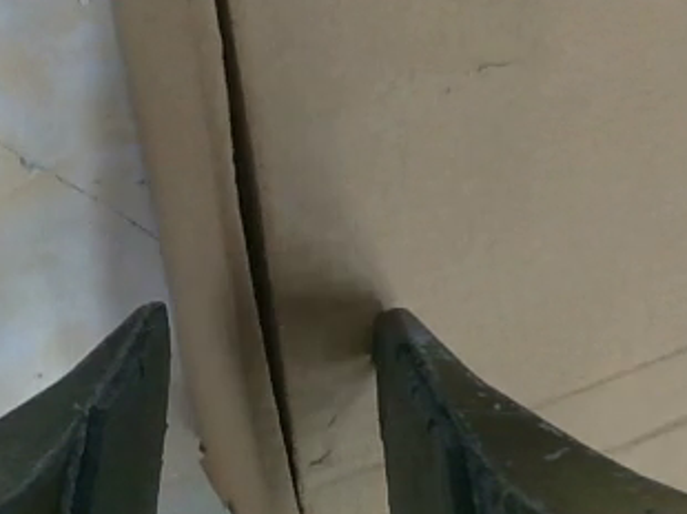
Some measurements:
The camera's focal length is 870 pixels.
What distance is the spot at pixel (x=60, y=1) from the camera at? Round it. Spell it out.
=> seventeen centimetres
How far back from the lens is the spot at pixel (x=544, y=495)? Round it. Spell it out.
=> eight centimetres
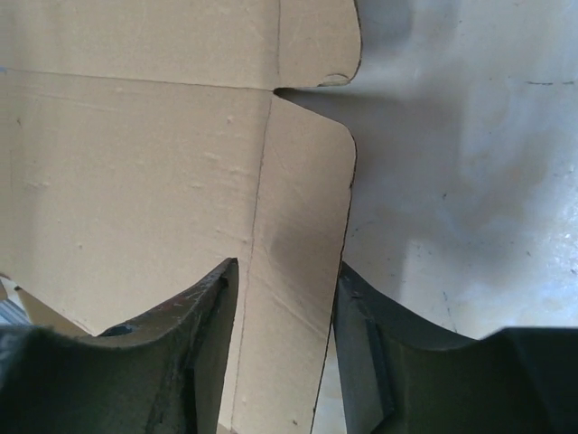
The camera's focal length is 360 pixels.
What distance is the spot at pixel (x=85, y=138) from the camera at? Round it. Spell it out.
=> twenty-three centimetres
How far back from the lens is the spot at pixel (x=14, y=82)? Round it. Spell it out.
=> twenty-six centimetres
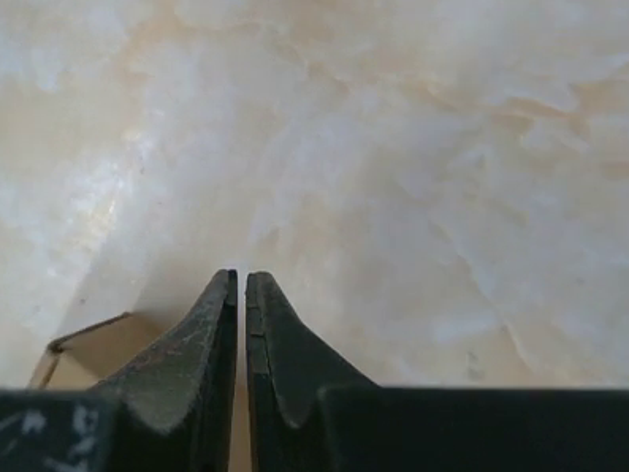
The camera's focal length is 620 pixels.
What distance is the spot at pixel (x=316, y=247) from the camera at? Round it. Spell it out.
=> twenty-five centimetres
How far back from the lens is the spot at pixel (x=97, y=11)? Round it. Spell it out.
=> twenty-five centimetres
